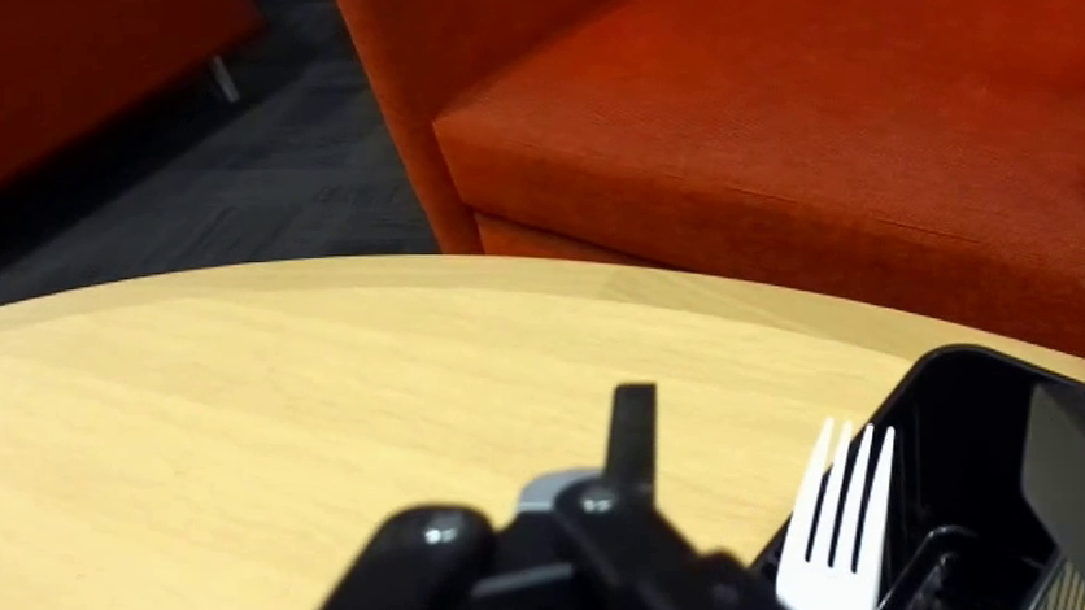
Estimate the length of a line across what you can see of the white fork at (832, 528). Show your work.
Actual span ~ 2.4 cm
Edge pixels: (790, 521), (886, 537)
Apparent span = sqrt((886 - 790)**2 + (537 - 521)**2) = 97 px
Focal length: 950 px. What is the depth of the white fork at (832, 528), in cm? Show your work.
Distance = focal length * actual span / apparent span = 950 * 2.4 / 97 = 23.5 cm
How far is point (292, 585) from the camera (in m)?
0.413
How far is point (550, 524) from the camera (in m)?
0.119
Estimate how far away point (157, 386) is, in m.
0.537
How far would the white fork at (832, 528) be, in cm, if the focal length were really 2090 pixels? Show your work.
Distance = focal length * actual span / apparent span = 2090 * 2.4 / 97 = 51.7 cm
